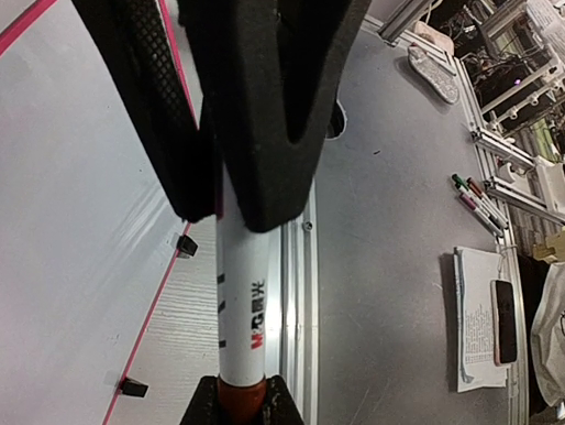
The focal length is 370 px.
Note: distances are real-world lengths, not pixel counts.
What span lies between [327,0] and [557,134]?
4.143m

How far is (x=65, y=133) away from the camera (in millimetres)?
169

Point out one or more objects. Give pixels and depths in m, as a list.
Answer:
- marker [242,315]: 0.070 m

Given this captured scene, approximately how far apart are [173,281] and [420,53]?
0.699 meters

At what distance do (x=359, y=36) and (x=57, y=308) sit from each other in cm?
70.2

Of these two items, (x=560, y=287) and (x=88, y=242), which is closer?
(x=88, y=242)

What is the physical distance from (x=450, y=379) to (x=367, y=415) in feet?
0.550

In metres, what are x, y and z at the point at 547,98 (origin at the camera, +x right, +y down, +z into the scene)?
(2.132, -0.862, 2.380)

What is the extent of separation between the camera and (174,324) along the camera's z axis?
0.363 m

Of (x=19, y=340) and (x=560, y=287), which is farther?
(x=560, y=287)

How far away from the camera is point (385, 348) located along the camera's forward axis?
46.1 centimetres

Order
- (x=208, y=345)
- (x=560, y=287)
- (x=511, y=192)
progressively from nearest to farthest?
(x=208, y=345), (x=511, y=192), (x=560, y=287)

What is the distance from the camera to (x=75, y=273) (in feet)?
0.681

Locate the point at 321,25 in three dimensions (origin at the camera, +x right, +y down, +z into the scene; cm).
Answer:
(0.8, -3.5, 6.4)

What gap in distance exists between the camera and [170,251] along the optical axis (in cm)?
36.2

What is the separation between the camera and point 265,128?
53 mm

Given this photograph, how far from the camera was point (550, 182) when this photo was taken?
798 millimetres

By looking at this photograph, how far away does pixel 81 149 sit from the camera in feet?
0.610
